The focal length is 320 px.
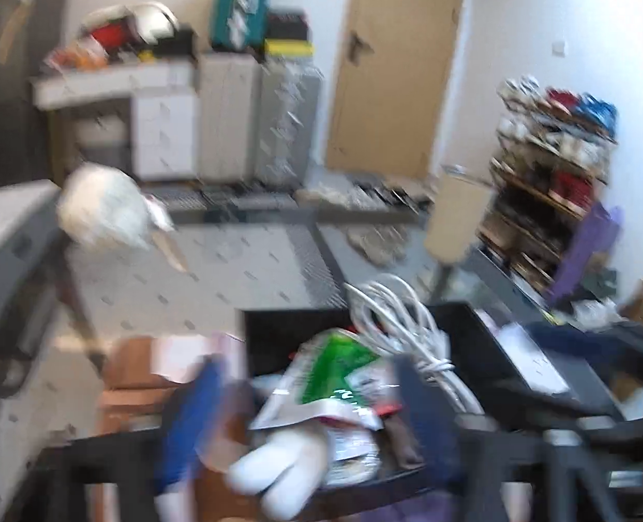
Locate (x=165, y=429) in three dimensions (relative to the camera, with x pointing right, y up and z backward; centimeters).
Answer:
(-3.8, -4.1, -6.2)

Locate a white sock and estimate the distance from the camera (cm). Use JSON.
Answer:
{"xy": [284, 471], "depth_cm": 10.1}

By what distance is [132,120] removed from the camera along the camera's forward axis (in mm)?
1348

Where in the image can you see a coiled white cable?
[404, 321]

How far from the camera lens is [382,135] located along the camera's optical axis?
2.226 meters

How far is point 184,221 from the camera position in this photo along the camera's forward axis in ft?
1.389

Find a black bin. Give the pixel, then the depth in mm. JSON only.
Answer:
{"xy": [483, 334], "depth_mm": 210}

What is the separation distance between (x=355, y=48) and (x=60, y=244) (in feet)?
6.968

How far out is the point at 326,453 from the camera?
117 millimetres

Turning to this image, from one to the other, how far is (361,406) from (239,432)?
0.338 feet

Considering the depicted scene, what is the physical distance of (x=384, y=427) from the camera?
17.5 cm

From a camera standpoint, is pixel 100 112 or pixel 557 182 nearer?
pixel 557 182

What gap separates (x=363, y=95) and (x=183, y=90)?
124.1cm

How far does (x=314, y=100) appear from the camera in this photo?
4.946ft

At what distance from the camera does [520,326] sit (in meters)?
0.332

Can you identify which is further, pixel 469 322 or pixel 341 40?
pixel 341 40

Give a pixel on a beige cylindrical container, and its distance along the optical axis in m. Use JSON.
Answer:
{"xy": [458, 217], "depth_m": 0.392}

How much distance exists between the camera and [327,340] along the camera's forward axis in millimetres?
184

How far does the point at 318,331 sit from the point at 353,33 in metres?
2.209

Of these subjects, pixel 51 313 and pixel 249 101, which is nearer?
pixel 51 313

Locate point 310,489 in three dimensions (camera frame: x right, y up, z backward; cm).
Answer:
(-0.3, -8.7, -9.9)
